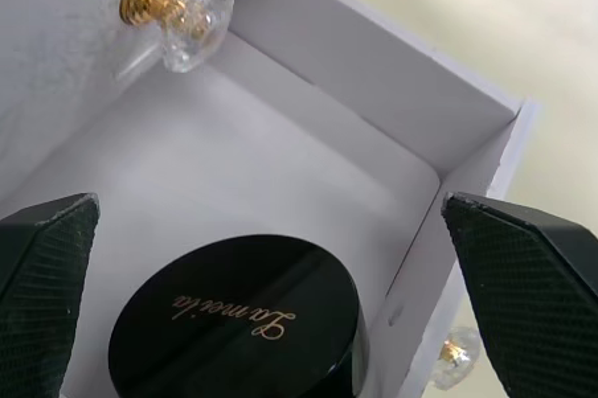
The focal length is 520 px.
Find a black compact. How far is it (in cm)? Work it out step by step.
Position in the image: (238, 349)
Opposite edges: (115, 390), (362, 319)
Size in the image = sqrt((362 - 115)^2 + (390 - 319)^2) = 257 px
Actual size: about 4.3 cm
Depth = focal length * actual size / size in the image = 520 * 4.3 / 257 = 8.7 cm
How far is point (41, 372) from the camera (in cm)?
6.8
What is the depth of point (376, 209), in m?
0.173
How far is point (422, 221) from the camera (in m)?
0.172
